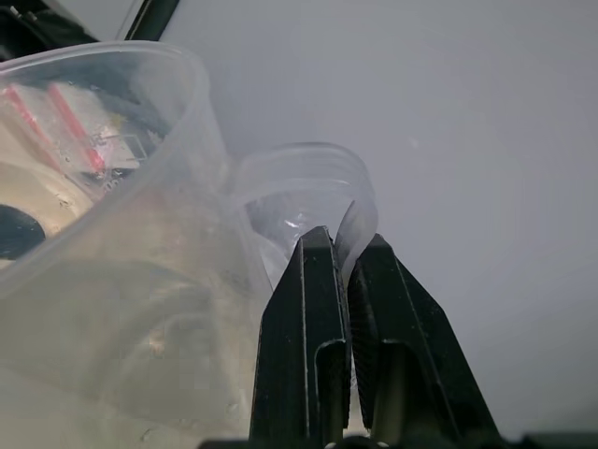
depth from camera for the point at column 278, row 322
6.3cm

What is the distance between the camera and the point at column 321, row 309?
6.4cm

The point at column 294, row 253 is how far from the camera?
7.4cm

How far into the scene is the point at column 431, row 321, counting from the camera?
6.4cm

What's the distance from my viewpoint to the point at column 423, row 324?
6.4cm

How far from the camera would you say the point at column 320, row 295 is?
6.6cm

